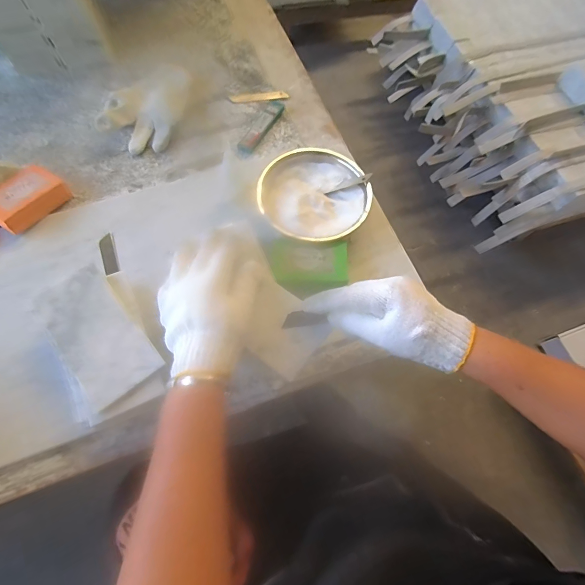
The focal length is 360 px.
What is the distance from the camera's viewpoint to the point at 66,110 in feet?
1.90

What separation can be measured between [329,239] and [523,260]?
55.85 inches

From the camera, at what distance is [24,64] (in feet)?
1.91

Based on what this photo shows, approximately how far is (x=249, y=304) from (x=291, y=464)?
0.31m

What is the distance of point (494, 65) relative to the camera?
137.8 centimetres

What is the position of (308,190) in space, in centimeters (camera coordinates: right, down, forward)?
(2.1, -13.8, 48.8)

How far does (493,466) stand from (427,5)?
5.789 ft

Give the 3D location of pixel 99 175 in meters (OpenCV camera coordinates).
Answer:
(-0.285, -0.174, 0.531)

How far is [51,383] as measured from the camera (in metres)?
0.41

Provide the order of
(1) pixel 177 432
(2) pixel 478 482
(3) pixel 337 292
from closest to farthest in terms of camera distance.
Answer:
(1) pixel 177 432
(3) pixel 337 292
(2) pixel 478 482

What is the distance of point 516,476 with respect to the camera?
1.02 m

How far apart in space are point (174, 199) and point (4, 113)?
1.120 feet

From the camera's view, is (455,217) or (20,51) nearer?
(20,51)

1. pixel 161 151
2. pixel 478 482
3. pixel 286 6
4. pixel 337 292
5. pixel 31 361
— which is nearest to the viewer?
pixel 337 292

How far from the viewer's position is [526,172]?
1296mm

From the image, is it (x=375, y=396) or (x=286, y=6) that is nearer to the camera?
(x=375, y=396)

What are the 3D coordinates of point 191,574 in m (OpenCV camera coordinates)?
(-0.065, 0.182, 0.232)

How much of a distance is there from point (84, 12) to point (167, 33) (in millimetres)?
145

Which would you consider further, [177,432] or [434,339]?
[434,339]

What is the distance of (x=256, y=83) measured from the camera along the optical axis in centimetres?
62.0

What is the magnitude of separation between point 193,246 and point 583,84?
161.4cm

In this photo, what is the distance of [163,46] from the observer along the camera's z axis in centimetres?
64.3

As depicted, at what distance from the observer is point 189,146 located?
0.56m
